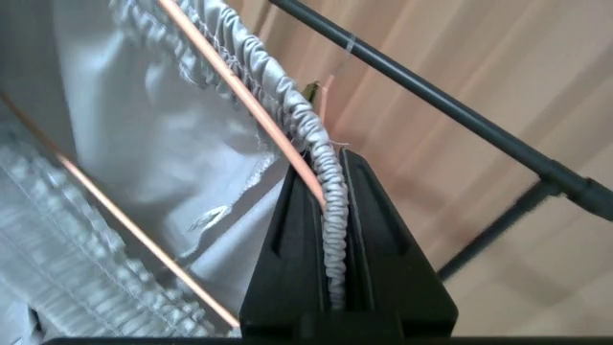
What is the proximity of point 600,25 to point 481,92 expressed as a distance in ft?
0.628

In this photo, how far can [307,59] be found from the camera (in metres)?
0.730

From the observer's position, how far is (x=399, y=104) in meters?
0.697

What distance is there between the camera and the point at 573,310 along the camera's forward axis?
29.27 inches

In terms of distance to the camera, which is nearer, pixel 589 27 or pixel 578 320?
pixel 589 27

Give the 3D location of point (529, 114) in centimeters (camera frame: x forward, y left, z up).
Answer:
(59.5, -44.1, 11.5)

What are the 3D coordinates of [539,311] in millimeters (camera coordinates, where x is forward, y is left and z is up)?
(779, -606, -353)

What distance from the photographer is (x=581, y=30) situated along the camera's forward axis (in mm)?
511

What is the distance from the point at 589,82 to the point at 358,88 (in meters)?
0.419

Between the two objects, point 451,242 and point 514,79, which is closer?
point 514,79

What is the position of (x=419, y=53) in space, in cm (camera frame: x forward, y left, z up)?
(63.1, -23.9, 24.7)

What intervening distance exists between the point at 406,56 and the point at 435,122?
0.156 meters

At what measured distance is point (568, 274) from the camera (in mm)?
710

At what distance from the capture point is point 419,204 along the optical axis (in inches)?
30.95

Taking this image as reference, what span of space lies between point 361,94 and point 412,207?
0.317 m

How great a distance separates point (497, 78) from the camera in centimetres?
58.9

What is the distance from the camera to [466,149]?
67.7cm

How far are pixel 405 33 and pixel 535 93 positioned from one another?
10.65 inches

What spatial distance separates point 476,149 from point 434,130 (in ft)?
0.319

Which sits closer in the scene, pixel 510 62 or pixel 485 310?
pixel 510 62

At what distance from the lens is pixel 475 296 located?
839 mm
